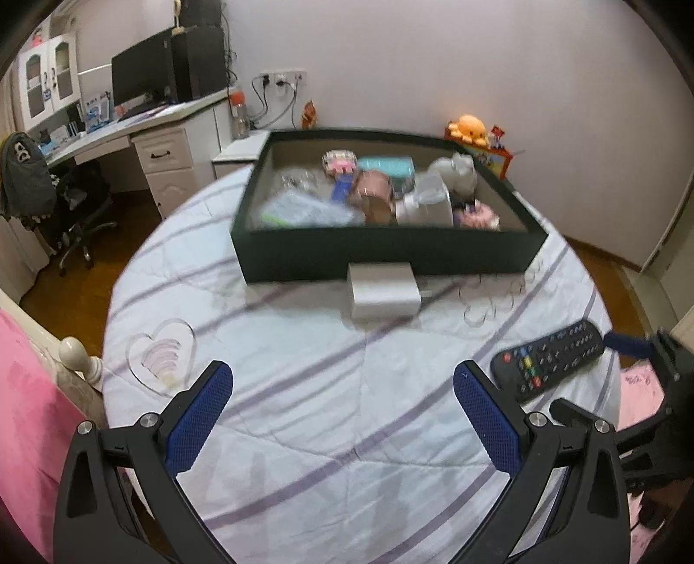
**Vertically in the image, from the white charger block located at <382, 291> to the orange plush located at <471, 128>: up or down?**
Up

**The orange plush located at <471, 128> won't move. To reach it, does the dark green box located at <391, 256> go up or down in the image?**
Up

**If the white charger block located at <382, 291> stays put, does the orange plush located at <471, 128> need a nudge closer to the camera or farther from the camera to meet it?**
Closer

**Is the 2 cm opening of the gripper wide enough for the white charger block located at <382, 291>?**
No

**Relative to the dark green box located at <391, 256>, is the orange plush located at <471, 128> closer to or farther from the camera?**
Farther

